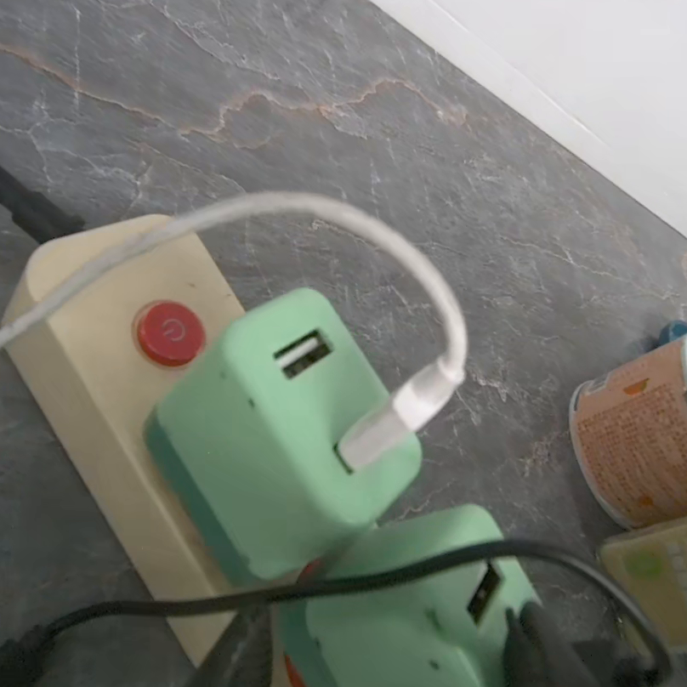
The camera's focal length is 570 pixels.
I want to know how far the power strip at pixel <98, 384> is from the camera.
12.6cm

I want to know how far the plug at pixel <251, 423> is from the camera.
9.7cm

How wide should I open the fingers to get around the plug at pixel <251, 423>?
4.7cm

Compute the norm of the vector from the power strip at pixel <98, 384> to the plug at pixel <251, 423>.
4.9cm

